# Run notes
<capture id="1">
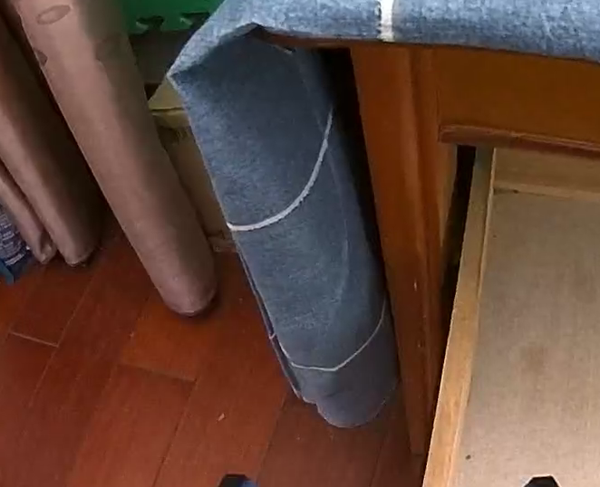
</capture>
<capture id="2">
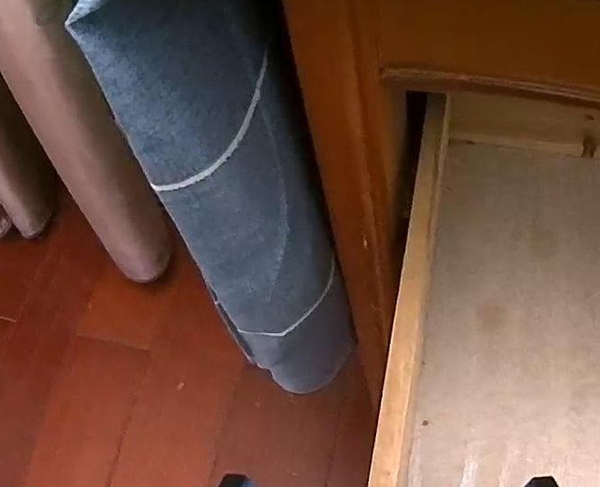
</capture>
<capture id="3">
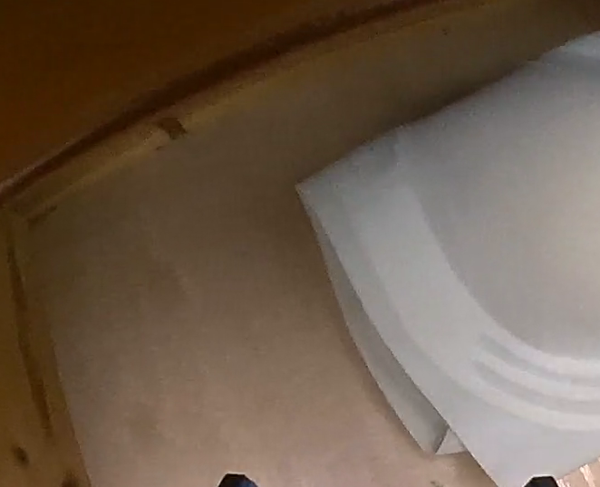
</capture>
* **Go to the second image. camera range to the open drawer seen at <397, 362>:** 19.9 centimetres
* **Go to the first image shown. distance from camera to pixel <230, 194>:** 17.3 centimetres
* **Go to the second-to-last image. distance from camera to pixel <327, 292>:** 28.9 centimetres
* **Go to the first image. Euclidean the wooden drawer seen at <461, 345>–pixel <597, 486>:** 10.7 centimetres
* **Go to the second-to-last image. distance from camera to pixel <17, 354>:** 63.8 centimetres
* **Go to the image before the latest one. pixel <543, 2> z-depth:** 14.2 centimetres
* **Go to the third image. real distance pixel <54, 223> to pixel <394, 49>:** 17.8 centimetres
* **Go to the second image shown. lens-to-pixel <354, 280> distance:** 29.9 centimetres
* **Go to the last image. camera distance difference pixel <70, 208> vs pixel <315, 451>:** 6.1 centimetres
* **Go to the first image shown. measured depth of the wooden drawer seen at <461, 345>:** 22.0 centimetres
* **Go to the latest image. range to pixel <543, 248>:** 15.1 centimetres
